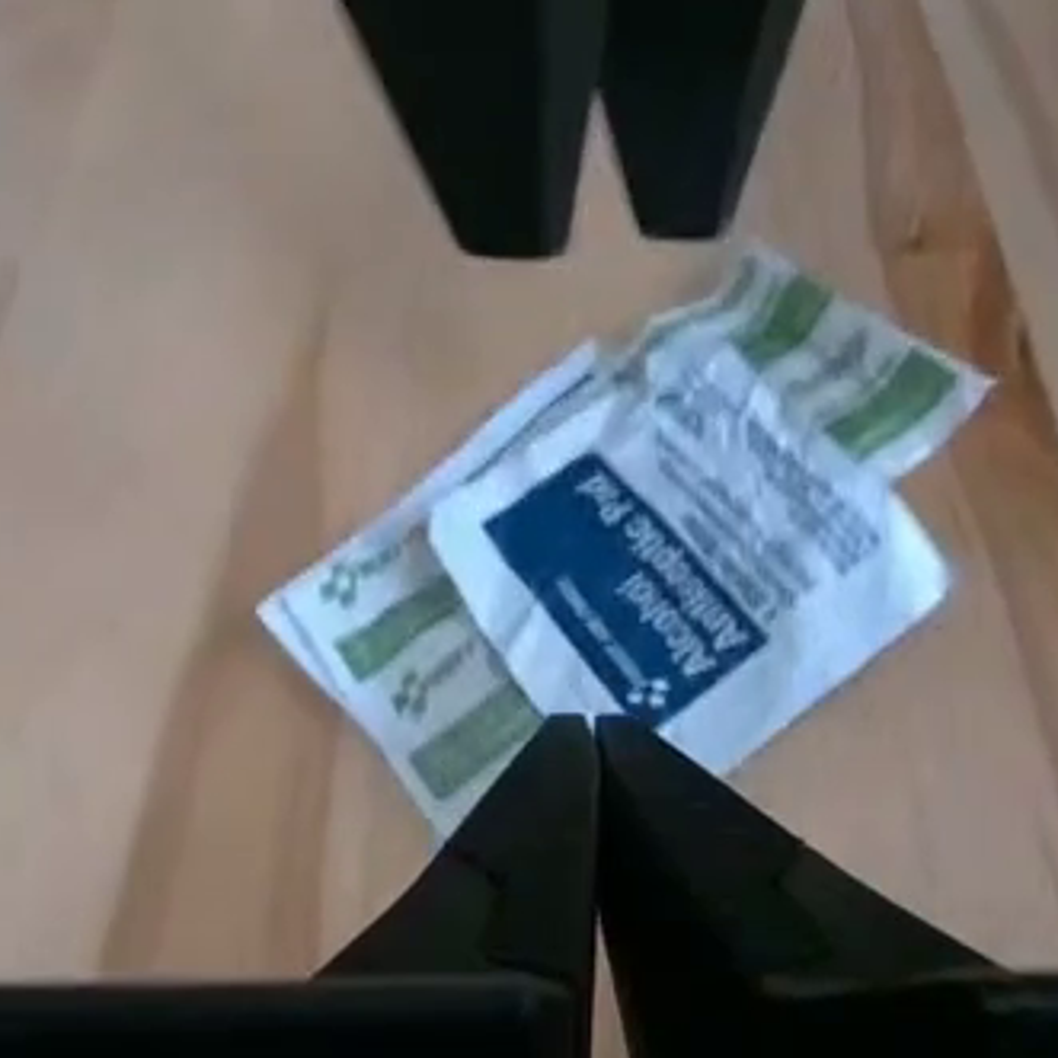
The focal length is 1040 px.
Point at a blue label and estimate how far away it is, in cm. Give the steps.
Location: (653, 621)
Opposite edges: (565, 631), (680, 539)
Size in the image = sqrt((680 - 565)^2 + (631 - 539)^2) = 147 px
Physical size ≈ 1.8 cm
Depth = focal length * physical size / size in the image = 1040 * 1.8 / 147 = 12.7 cm
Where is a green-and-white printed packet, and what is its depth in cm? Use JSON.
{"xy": [369, 621], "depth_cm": 13.7}
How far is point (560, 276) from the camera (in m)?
0.164
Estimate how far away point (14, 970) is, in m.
0.132
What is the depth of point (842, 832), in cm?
11.1
